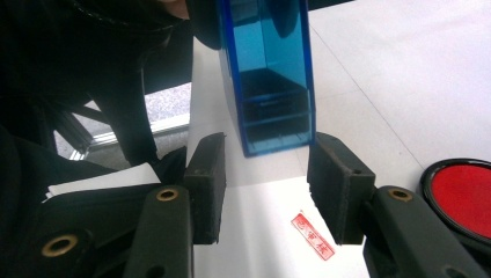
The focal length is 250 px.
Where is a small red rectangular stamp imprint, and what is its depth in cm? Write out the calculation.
Position in the image: (316, 240)
Opposite edges: (296, 218), (330, 257)
Apparent size = √((330 - 296)² + (257 - 218)²) = 52 px
Real size ≈ 3.4 cm
Depth = focal length · real size / apparent size = 250 · 3.4 / 52 = 16.3 cm
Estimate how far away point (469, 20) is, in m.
0.332
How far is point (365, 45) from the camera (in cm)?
33.7
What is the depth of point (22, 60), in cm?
27.1
